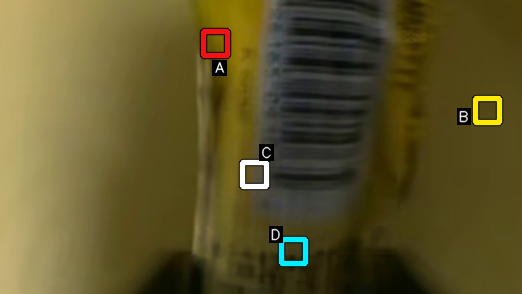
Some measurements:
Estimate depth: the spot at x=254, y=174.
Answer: 0.076m from the camera.
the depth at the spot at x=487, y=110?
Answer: That's 0.092m.
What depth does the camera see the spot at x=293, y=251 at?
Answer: Depth: 0.076m.
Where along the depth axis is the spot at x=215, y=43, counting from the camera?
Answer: Roughly 0.080m from the viewpoint.
